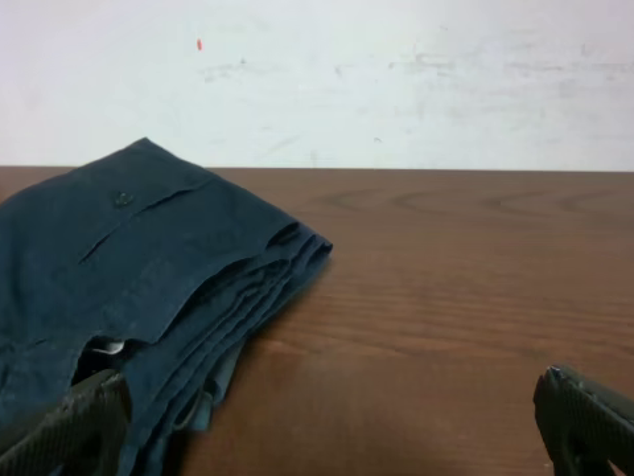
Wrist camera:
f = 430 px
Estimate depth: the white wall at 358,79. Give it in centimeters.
54.2 centimeters
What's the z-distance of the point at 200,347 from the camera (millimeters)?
261 millimeters
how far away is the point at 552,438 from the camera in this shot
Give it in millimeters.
87 millimeters
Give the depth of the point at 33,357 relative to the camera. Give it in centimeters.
22.3 centimeters
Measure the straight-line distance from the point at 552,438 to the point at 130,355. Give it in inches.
8.5 inches
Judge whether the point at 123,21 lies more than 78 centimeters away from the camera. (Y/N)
N
